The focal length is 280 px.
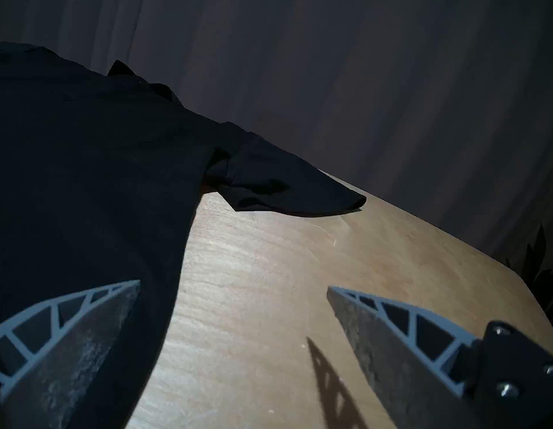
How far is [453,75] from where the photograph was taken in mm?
788

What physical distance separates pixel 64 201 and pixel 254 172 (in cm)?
16.2

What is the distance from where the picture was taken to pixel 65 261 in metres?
0.107

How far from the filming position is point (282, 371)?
121 millimetres

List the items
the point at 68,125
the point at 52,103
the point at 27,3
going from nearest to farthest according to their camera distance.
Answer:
1. the point at 68,125
2. the point at 52,103
3. the point at 27,3

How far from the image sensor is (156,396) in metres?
0.090

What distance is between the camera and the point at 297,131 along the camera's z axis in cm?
97.7

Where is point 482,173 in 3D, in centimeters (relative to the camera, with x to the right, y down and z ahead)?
(66.0, -12.7, 88.0)

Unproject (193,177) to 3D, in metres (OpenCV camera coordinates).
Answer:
(-0.062, -0.028, 0.207)

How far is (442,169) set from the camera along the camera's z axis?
90.6cm

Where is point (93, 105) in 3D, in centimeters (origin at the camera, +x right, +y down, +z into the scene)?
(-17.9, -10.9, 24.5)

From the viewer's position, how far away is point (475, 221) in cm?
94.6

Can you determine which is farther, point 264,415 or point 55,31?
point 55,31

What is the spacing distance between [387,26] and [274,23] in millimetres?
342

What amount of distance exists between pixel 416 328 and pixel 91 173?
186 millimetres

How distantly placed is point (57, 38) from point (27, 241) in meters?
1.266

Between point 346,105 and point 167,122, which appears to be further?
point 346,105

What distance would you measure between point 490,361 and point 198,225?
0.526ft

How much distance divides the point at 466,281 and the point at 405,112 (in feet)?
2.387

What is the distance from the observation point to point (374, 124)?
0.918m

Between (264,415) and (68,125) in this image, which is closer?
(264,415)

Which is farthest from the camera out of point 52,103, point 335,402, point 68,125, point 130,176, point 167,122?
point 167,122

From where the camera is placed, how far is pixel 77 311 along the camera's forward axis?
0.076m
